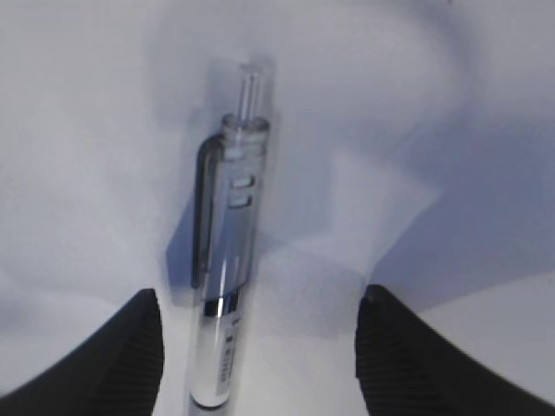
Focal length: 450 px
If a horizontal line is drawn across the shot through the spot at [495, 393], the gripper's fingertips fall above it.
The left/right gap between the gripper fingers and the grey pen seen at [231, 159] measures 0.2 inches left.
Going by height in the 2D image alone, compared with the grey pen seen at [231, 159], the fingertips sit lower.
